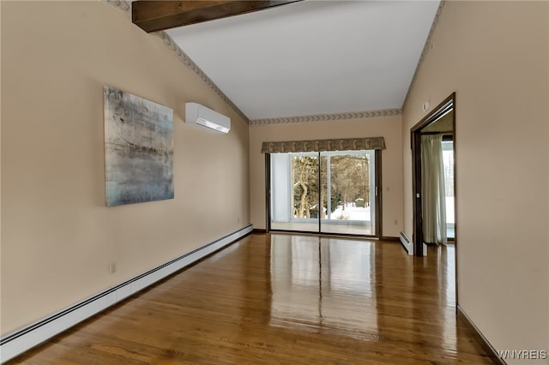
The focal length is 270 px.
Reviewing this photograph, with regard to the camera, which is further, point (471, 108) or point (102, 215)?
point (102, 215)

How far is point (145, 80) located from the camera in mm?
3301

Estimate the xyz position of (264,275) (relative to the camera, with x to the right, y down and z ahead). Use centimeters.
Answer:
(-14, 128, 366)

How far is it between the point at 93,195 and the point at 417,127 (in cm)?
429

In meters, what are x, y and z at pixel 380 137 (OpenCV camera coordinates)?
(2.19, -0.93, 5.52)

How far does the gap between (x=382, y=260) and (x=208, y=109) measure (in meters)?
3.68

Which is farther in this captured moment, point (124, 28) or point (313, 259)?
point (313, 259)

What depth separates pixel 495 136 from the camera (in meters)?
1.85

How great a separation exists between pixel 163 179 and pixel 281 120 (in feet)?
11.2

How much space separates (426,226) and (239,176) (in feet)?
13.0

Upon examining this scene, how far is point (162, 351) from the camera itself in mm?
2068

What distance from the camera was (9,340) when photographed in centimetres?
198

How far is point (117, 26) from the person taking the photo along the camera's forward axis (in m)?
2.90

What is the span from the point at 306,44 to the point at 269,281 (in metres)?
3.15

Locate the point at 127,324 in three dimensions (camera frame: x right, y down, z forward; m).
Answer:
(-1.36, 1.31, 2.47)

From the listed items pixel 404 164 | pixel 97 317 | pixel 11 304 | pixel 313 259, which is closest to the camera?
pixel 11 304

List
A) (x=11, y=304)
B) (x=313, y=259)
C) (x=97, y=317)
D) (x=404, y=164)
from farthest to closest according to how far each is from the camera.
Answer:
(x=404, y=164) > (x=313, y=259) > (x=97, y=317) > (x=11, y=304)

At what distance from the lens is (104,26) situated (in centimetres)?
275

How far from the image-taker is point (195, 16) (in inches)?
116

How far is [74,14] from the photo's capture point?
2459mm

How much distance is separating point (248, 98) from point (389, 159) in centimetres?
316

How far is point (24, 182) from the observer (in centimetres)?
210

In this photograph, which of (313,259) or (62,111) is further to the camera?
(313,259)
